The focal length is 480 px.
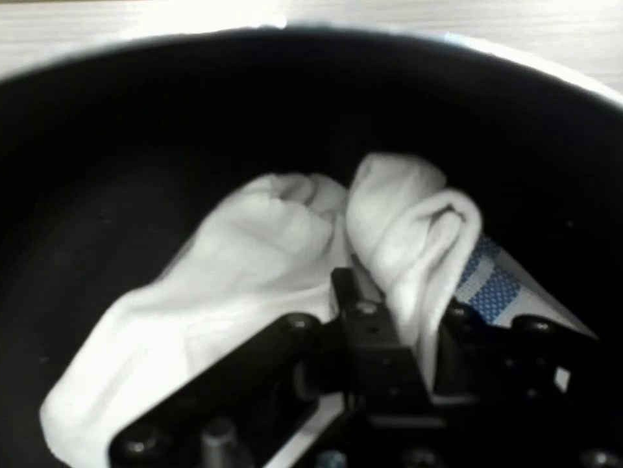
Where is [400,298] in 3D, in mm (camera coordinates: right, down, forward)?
(26, 19, 140)

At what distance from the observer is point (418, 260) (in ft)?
0.472

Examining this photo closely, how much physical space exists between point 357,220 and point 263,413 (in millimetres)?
75

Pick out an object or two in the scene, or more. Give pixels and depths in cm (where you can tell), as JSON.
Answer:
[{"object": "round black pot", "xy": [73, 182]}, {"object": "crumpled white cloth towel", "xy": [241, 253], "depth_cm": 17.0}]

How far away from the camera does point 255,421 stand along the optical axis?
0.316ft

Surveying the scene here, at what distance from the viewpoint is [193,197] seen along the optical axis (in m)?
0.177

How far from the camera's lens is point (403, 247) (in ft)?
0.477

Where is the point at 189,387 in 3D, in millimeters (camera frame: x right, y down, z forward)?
(-25, 31, 95)

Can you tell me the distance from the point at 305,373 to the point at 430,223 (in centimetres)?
6.2

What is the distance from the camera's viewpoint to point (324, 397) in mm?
123

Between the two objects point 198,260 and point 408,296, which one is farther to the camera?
point 198,260

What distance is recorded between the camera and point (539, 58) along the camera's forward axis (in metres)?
0.176

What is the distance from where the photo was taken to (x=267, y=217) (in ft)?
0.557

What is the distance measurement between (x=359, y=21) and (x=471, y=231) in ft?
0.274

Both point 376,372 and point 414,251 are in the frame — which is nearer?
point 376,372

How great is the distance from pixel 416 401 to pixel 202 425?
0.128 ft

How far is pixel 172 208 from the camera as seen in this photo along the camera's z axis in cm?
17.7

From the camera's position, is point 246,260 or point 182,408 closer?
point 182,408
